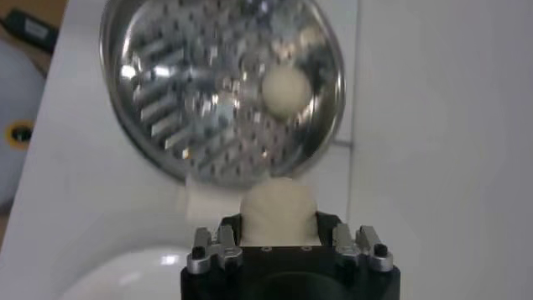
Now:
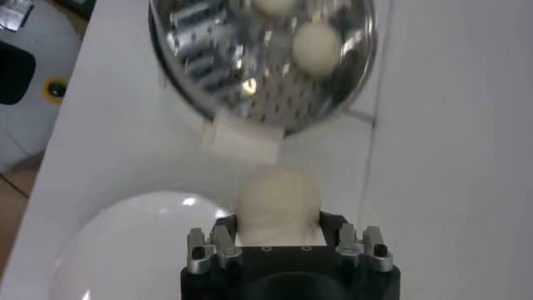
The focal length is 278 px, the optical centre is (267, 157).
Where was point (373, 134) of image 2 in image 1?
[352, 158]
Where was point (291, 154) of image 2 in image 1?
hidden
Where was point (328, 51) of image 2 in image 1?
[299, 94]
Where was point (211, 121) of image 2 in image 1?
[183, 183]
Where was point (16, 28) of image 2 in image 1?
out of view
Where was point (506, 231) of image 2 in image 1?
[488, 259]
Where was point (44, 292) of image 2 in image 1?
out of view
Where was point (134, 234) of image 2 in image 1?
[116, 298]
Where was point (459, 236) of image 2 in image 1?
[444, 263]
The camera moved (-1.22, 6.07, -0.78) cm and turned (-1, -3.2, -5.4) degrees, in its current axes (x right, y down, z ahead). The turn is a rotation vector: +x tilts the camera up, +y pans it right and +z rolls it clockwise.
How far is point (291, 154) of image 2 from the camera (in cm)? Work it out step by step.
Match in image 1: hidden, so can't triangulate
Depth: about 55.7 cm
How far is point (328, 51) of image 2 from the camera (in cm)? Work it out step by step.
Match in image 1: (299, 94)
Lens distortion: small
Corrected for the turn = (299, 94) rotated by (1, 3.2, 5.4) degrees = (321, 92)
Shift in y = 92 - 51 = 41 px
Pixels from centre = 92 - 157 = -65 px
Depth = (focal length * move down - pixels from centre * move ahead) / shift = (278 * 6.07 - (-65) * (-0.78)) / 41 = (1687.46 - 50.7) / 41 = 1636.76 / 41 = 39.9 cm
